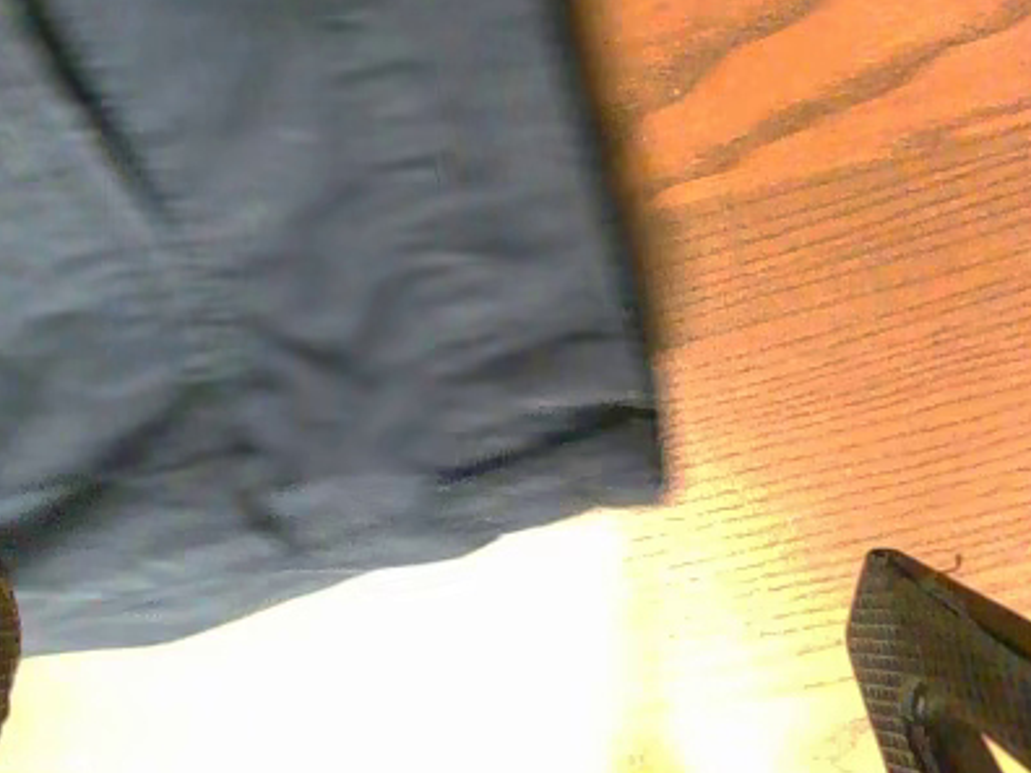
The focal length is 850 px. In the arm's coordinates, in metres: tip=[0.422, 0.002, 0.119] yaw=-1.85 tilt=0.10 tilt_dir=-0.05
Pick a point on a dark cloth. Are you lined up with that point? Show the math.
Dark cloth: at (118, 279)
Spot straight below the gripper: (440, 283)
Error right in the image ≈ -0.083 m
Error up in the image ≈ 0.000 m
Image right, in the arm's axes = (cos(yaw), sin(yaw)) = (cos(-1.85), sin(-1.85)) = (-0.276, -0.961)
Image up, in the arm's axes = (-sin(yaw), cos(yaw)) = (0.961, -0.276)
Move = error right * image right + error up * image up = -0.083 * (-0.276, -0.961) + 0.000 * (0.961, -0.276) = (0.023, 0.080) m
New position = tip + move = (0.422, 0.002) + (0.023, 0.080) = (0.445, 0.082) m
Length of the move = sqrt(0.023^2 + 0.080^2) = 0.083 m
Lined up (within 0.02 m)? 0.083 >= 0.02, so no
